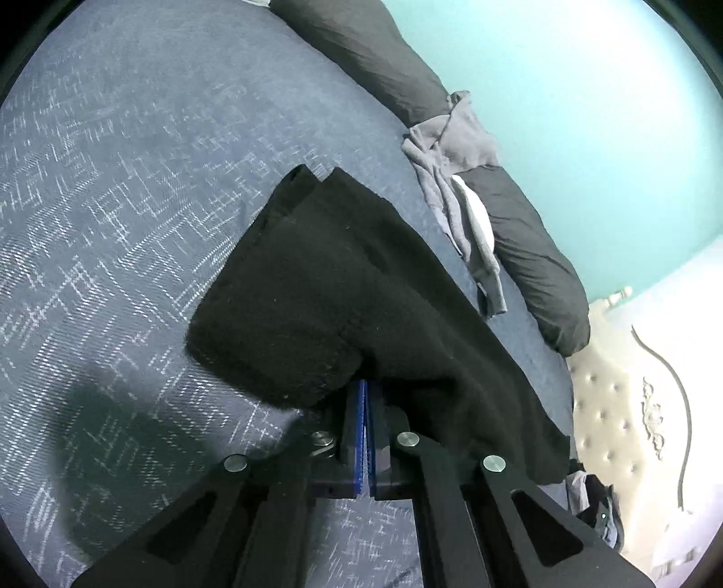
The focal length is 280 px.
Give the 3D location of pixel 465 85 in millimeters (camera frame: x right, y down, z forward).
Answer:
(366, -794, 705)

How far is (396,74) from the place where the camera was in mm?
533

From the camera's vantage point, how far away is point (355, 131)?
1.232 feet

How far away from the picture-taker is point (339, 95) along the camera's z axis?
1.388 ft

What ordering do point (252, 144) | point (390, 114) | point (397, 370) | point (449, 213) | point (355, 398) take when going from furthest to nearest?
point (390, 114) → point (449, 213) → point (252, 144) → point (397, 370) → point (355, 398)

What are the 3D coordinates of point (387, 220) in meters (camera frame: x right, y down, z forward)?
(0.018, -0.065, 0.198)

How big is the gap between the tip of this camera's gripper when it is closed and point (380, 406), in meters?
0.032

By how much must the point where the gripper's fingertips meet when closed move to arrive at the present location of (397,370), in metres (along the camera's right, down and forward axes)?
(0.017, -0.005, 0.001)

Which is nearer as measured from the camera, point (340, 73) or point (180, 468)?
point (180, 468)

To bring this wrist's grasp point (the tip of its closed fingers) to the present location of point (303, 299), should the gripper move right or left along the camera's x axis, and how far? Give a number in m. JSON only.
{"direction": "left", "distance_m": 0.025}

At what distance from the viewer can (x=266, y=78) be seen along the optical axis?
0.826 feet

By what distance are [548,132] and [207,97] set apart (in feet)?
3.667

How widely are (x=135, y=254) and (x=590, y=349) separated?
1535 mm

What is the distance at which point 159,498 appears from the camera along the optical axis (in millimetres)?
64

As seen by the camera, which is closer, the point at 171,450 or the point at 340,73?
the point at 171,450

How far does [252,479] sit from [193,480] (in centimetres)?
4.6

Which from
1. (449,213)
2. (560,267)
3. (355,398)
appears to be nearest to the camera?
(355,398)

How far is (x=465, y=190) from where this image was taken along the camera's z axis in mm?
611

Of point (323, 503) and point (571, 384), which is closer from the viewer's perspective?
point (323, 503)

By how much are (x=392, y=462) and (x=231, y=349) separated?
73 mm

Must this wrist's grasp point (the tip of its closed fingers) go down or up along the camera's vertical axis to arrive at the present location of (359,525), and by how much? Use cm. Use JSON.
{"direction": "down", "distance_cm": 9.2}

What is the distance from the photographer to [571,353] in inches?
39.34

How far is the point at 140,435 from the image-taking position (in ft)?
0.230

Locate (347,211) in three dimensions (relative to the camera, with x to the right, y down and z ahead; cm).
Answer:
(-1.0, -6.3, 17.5)

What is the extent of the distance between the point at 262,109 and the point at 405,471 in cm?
30.3

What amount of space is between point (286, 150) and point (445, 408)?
233 mm

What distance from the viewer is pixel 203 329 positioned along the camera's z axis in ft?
0.319
